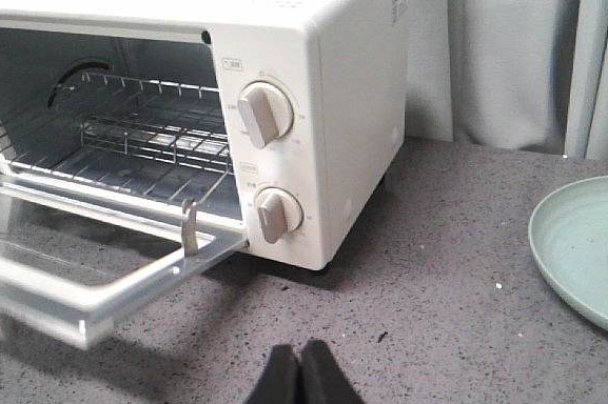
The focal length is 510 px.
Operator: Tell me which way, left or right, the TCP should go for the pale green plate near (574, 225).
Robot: right
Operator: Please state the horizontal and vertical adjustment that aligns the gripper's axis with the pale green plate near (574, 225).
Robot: 0.231 m right / 0.070 m down
